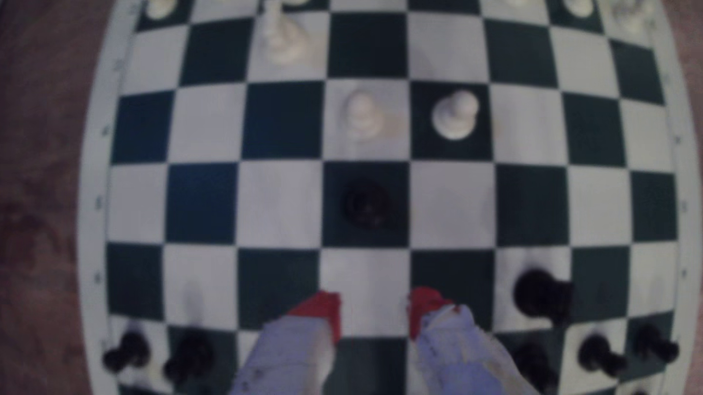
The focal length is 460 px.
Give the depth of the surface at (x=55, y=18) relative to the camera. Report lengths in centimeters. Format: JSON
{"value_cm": 19.8}
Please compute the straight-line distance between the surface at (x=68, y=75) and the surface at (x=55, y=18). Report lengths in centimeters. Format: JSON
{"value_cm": 6.0}
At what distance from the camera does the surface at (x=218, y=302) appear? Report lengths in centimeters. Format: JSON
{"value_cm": 18.8}
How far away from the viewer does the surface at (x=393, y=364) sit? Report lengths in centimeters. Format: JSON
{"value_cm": 18.7}
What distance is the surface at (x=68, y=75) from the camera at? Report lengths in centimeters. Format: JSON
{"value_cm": 19.5}
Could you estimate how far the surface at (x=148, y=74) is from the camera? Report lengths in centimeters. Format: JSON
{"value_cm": 19.5}
